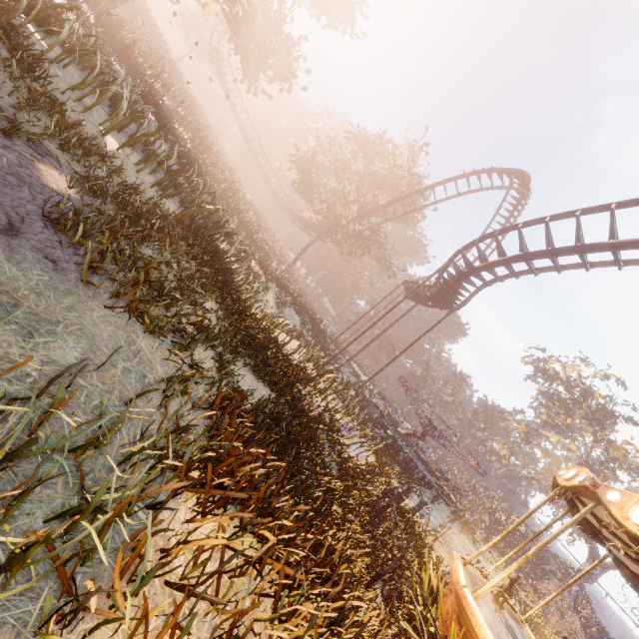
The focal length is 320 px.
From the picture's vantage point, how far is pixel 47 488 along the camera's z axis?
5.39ft

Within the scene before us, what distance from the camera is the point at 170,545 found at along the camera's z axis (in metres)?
2.03

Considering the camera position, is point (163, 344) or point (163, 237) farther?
point (163, 237)

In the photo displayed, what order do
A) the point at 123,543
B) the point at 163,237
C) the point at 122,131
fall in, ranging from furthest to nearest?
the point at 122,131 → the point at 163,237 → the point at 123,543

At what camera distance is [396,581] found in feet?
27.1

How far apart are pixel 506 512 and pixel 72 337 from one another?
6006cm

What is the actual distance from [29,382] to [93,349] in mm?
705

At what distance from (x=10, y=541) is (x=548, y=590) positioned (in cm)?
5447

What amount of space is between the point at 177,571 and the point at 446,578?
12452 millimetres

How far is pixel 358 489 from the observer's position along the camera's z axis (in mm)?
10711

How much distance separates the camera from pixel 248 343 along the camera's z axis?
358 inches

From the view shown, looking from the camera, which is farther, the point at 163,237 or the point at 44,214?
the point at 163,237

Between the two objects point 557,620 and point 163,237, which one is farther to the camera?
point 557,620

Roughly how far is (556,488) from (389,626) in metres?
5.33

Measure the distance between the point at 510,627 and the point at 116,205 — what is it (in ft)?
43.0

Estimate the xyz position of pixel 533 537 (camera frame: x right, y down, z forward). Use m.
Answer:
(6.31, 6.43, 9.41)

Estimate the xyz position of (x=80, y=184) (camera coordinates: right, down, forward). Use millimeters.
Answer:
(-3540, -2003, 4730)

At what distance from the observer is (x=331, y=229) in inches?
1358

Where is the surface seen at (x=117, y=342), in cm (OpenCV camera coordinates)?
(-190, 22, 300)

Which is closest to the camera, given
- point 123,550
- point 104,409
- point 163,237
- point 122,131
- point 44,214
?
point 123,550

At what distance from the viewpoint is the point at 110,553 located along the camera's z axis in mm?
1686

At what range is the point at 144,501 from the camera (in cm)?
208

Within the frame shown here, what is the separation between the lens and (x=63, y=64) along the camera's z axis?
294 inches
